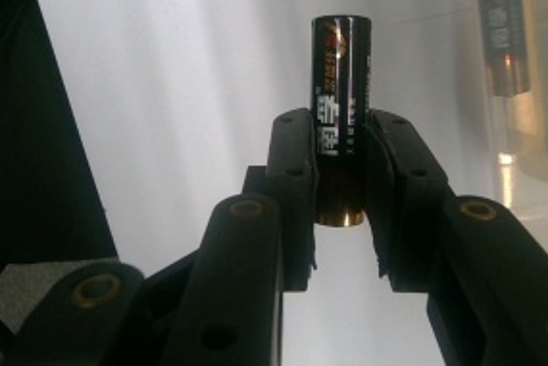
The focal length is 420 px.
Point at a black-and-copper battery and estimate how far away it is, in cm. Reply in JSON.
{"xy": [337, 176], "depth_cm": 10.6}
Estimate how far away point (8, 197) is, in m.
0.347
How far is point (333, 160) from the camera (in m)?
0.107
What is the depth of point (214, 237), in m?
0.066
